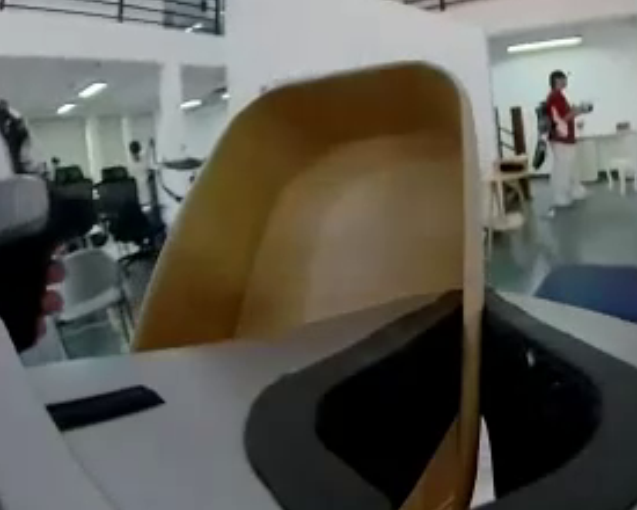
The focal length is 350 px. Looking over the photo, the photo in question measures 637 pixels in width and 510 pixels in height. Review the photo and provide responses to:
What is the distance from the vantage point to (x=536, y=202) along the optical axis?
3827 millimetres

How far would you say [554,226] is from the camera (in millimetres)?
3002

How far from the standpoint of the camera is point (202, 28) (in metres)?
5.049

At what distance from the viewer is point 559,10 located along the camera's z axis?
284.0 centimetres

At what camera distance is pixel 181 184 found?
441.9 cm

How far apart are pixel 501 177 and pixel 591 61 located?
3.280 meters

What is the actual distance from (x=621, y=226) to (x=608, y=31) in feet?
10.529

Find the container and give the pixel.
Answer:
(325, 207)

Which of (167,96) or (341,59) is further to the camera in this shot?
(167,96)

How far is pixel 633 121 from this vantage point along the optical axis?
3.298 m

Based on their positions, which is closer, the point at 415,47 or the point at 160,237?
the point at 415,47

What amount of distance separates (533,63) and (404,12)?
2.674 meters

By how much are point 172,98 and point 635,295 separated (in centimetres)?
546.8

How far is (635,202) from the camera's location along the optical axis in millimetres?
2847

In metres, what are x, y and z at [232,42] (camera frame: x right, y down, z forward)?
(-1.436, -2.857, 4.655)

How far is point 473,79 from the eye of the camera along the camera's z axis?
8.840ft

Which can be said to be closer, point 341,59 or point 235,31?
point 341,59

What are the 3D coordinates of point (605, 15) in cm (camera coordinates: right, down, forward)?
(327.5, -270.4, 247.0)
